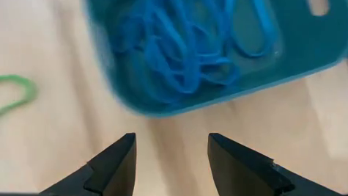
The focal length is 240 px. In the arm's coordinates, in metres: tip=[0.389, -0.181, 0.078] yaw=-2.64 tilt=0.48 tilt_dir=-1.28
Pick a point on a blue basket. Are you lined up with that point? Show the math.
Blue basket: pixel (325, 38)
Spot straight below the gripper: (153, 142)
Gap right in the image ≈ 0.110 m
Gap up in the image ≈ 0.069 m
Image right, in the arm's axes = (cos(yaw), sin(yaw)) = (cos(-2.64), sin(-2.64)) = (-0.877, -0.481)
Image up, in the arm's axes = (-sin(yaw), cos(yaw)) = (0.481, -0.877)
Move = gap right × image right + gap up × image up = 0.110 × (-0.877, -0.481) + 0.069 × (0.481, -0.877) = (-0.063, -0.113) m
Goal = tip + move = (0.389, -0.181) + (-0.063, -0.113) = (0.326, -0.294) m
Length of the move = √((-0.063)² + (-0.113)²) = 0.129 m
Lined up (within 0.02 m)? 0.129 ≥ 0.02, so no
